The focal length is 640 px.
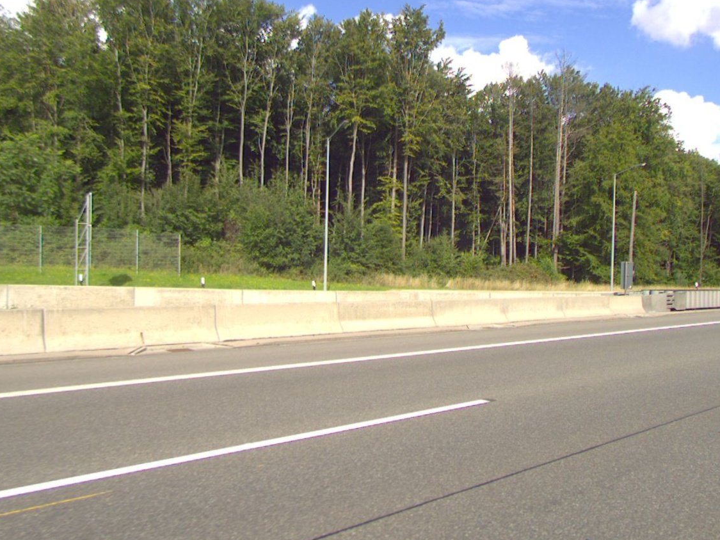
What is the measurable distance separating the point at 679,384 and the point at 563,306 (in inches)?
564

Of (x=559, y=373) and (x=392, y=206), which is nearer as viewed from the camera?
(x=559, y=373)

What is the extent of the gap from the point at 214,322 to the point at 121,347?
223 cm

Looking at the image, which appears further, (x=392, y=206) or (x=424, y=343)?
(x=392, y=206)

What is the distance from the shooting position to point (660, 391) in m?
8.46

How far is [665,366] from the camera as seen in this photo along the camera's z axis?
10.9 m

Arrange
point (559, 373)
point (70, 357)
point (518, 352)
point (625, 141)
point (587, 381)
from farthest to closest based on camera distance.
point (625, 141), point (518, 352), point (70, 357), point (559, 373), point (587, 381)

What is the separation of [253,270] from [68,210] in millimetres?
12997

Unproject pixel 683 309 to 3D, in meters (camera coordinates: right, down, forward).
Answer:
(14.22, 1.67, 28.34)

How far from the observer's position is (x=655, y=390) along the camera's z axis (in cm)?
850

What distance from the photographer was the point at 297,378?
30.0ft

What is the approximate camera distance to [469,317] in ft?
63.1

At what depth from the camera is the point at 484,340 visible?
49.2ft

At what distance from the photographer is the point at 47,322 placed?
1140cm

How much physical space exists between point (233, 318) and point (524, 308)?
1110 cm

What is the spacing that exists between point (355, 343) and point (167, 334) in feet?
13.0

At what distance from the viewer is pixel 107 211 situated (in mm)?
45551

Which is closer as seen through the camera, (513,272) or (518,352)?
(518,352)

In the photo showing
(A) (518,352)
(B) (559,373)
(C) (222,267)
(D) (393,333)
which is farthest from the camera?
(C) (222,267)

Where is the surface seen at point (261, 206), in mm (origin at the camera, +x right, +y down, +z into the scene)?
(-6704, -4150, 42985)

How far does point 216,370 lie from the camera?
9.81 metres

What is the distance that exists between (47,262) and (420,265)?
86.9 feet

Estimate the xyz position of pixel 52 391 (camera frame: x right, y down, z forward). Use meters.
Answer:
(-3.87, 1.46, 7.87)
